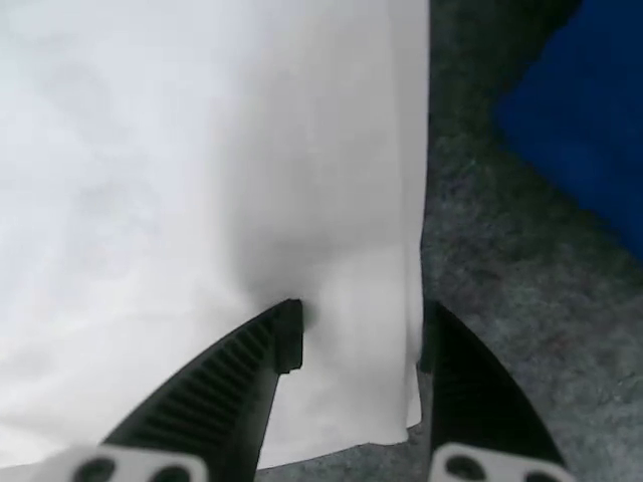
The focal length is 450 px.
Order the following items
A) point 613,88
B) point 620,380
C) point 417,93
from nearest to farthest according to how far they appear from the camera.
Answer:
1. point 613,88
2. point 417,93
3. point 620,380

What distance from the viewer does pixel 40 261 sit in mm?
122

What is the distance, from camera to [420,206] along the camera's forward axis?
11.1 cm

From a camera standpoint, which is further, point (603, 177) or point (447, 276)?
point (447, 276)

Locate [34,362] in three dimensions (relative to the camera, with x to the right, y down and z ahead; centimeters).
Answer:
(-9.1, 3.7, 13.9)

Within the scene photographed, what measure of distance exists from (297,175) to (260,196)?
11 mm

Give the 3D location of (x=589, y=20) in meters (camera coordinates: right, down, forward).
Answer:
(0.041, -0.035, 0.073)

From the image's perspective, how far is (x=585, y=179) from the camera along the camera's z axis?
3.44 inches

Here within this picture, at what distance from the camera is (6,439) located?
0.508 feet

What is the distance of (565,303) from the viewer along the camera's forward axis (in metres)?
0.122

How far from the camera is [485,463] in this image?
0.074 meters

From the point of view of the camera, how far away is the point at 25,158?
109 mm

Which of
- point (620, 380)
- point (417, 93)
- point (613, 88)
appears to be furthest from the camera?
point (620, 380)

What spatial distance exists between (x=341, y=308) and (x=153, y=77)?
2.92 inches

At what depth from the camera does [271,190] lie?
0.114m

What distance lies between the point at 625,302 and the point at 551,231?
0.031 m

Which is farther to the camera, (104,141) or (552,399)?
(552,399)

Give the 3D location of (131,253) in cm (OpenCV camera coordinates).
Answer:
(-5.3, 0.3, 12.0)

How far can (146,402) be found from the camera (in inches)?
3.49

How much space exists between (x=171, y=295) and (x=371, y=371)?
0.202ft

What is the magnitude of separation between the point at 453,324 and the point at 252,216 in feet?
0.193

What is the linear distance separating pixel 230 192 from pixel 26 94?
5.0 cm
